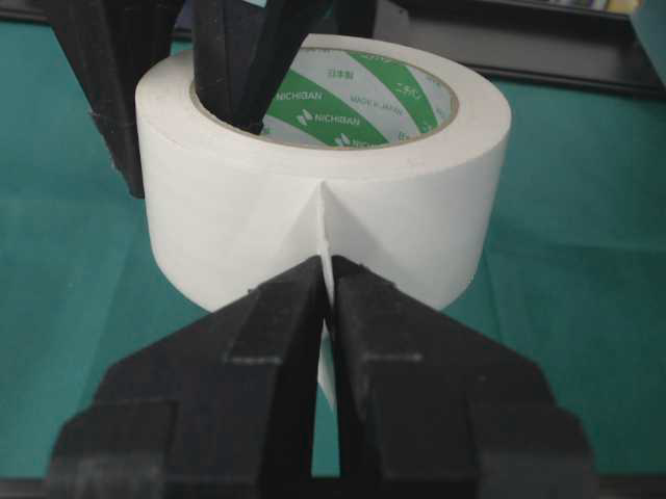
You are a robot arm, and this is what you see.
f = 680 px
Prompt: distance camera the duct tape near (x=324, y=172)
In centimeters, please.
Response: 15.8 cm.

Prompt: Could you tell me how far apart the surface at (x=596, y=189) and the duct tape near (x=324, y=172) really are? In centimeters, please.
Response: 46.2 cm.

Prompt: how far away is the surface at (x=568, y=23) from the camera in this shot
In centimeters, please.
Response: 79.7 cm.

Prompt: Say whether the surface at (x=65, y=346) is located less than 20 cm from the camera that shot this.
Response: No.

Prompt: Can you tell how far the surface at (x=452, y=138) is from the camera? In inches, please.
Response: 7.1 in.

